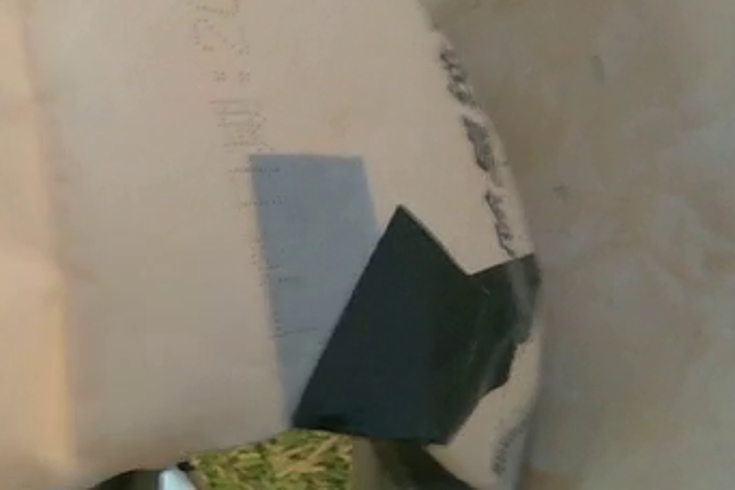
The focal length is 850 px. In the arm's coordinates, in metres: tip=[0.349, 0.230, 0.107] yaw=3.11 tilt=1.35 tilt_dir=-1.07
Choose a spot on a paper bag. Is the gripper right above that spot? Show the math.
Paper bag: at (209, 203)
Going straight down, the gripper lands at: (646, 420)
Offset right in the image ≈ 0.024 m, after correcting for the viewing angle (in raw pixels, the point is left of the landing spot)
Offset up in the image ≈ 0.032 m
Image right, in the arm's axes = (cos(yaw), sin(yaw)) = (cos(3.11), sin(3.11)) = (-1.000, 0.032)
Image up, in the arm's axes = (-sin(yaw), cos(yaw)) = (-0.032, -1.000)
Move = offset right × image right + offset up × image up = 0.024 × (-1.000, 0.032) + 0.032 × (-0.032, -1.000) = (-0.025, -0.031) m
New position = tip + move = (0.349, 0.230) + (-0.025, -0.031) = (0.324, 0.199) m
Length of the move = √((-0.025)² + (-0.031)²) = 0.040 m
Lined up (within 0.02 m)? 0.040 ≥ 0.02, so no
